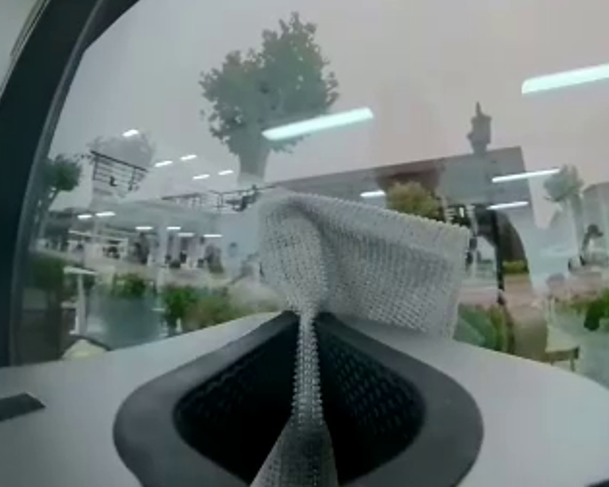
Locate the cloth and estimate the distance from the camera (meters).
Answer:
(359, 251), 0.099 meters

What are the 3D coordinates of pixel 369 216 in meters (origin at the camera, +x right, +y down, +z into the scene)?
(0.021, -0.009, 0.096)

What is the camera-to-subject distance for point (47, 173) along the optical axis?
0.52 meters

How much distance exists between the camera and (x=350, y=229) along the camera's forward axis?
3.84 inches

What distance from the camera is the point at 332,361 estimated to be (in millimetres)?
97

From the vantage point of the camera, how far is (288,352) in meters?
0.10

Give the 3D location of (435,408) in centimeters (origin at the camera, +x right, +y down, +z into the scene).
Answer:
(3.5, 4.8, 7.7)

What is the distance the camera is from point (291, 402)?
98 mm

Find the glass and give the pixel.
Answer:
(478, 0)

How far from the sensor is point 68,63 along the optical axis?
1.703ft

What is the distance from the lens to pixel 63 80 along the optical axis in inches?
20.37

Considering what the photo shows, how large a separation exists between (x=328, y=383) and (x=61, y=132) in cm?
76.3

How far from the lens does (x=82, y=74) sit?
1.791ft
